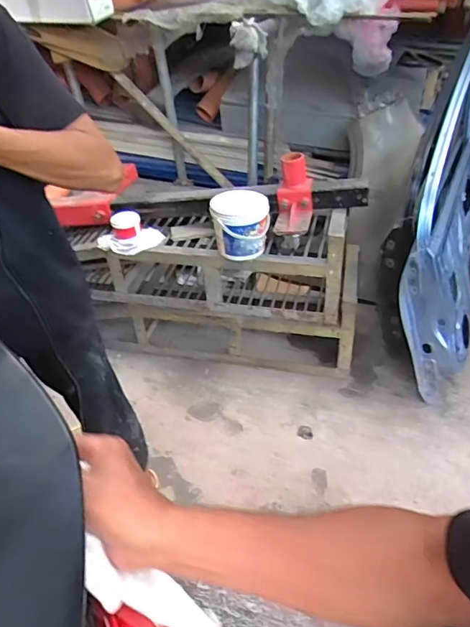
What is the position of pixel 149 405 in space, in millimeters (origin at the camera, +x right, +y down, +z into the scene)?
(-333, 360, 1855)

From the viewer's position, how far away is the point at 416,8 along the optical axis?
1.884 metres

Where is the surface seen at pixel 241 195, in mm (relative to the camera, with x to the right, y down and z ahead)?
(24, -405, 1634)

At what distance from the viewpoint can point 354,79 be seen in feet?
6.522

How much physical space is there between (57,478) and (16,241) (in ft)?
2.037

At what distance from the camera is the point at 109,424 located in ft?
3.920

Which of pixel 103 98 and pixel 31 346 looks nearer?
pixel 31 346

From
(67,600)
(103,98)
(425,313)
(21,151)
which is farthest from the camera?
(103,98)

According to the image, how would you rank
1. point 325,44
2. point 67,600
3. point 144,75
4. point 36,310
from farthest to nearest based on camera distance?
point 144,75
point 325,44
point 36,310
point 67,600

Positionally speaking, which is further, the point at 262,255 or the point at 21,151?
the point at 262,255

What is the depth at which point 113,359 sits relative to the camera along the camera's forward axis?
2.017 meters

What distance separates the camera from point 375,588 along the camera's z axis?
348 millimetres

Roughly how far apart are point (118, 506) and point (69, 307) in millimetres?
668

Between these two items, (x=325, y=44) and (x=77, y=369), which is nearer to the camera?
(x=77, y=369)

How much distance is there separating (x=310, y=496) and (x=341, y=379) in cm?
50.3

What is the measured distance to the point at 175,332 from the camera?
207.7 centimetres

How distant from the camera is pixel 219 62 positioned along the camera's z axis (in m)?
1.937

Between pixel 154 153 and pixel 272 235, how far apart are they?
127.8 cm

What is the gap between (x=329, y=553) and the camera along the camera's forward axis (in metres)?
0.358

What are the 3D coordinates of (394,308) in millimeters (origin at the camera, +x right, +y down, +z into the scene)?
(624, -20, 1854)

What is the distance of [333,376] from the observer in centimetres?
186.9

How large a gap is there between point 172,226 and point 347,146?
3.481 feet

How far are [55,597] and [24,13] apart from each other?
6.956 ft
